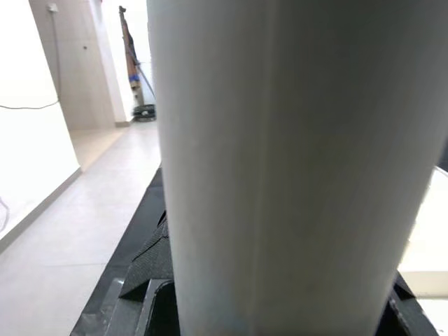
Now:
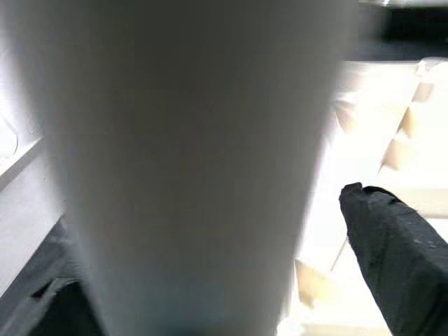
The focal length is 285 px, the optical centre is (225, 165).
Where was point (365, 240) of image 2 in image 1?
on the gripper
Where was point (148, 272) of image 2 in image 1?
out of view
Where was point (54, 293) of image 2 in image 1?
on the gripper
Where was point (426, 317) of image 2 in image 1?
out of view
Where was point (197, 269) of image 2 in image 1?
out of view
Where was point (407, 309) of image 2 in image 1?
out of view
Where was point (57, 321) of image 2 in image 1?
on the gripper
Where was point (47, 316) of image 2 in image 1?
on the gripper
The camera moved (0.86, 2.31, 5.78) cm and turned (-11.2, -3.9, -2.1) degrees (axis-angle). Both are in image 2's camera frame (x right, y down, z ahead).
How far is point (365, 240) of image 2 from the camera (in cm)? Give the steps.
In image 1: it moves with the camera, so can't triangulate
Estimated depth ≈ 8.2 cm
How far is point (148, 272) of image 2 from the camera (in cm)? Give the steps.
In image 1: out of view, so can't triangulate
Estimated depth ≈ 6.6 cm
